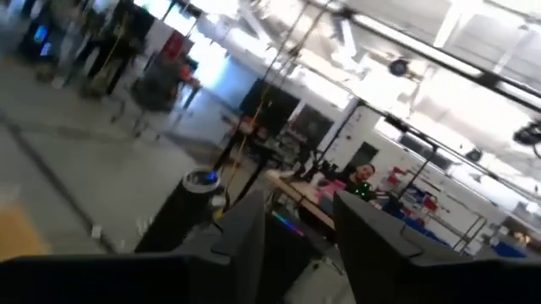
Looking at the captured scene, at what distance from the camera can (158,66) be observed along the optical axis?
382.9 centimetres

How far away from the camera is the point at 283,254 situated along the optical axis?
199.2 cm

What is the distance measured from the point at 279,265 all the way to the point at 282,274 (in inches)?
2.53

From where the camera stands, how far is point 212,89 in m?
4.16

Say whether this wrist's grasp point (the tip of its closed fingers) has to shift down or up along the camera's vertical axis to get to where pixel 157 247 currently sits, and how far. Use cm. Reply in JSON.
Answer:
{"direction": "down", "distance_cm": 31.7}

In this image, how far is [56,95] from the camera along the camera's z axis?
3217mm

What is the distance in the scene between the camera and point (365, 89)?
12.354 feet

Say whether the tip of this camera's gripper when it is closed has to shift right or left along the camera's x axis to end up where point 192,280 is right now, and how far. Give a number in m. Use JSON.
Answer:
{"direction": "left", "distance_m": 0.021}

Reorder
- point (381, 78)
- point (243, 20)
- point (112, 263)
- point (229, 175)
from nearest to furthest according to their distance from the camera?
1. point (112, 263)
2. point (229, 175)
3. point (381, 78)
4. point (243, 20)

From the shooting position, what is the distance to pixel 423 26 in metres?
2.75

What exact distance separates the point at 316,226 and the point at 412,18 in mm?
2298

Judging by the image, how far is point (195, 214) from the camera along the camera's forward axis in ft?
3.14

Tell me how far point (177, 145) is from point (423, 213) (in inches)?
157.24

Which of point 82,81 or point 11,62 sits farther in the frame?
point 82,81

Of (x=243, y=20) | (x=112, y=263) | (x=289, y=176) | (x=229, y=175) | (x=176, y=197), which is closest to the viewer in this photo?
(x=112, y=263)

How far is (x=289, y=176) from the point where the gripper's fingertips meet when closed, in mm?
2400

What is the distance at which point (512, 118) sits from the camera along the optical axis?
3.50m

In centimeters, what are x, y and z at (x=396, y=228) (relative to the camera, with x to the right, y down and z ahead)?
(3.3, 2.0, 7.2)

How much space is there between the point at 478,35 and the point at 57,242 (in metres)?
3.69

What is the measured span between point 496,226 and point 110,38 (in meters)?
6.21

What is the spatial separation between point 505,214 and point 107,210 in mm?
5233

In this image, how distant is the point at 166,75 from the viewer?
386.3 cm

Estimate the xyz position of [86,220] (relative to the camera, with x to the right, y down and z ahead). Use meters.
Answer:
(-1.280, 0.464, 1.862)

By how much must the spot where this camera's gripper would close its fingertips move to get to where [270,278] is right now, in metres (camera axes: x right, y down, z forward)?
(-0.032, 0.902, 1.899)

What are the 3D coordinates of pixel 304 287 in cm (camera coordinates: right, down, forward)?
(31.2, 131.8, 267.4)

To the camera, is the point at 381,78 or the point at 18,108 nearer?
the point at 18,108
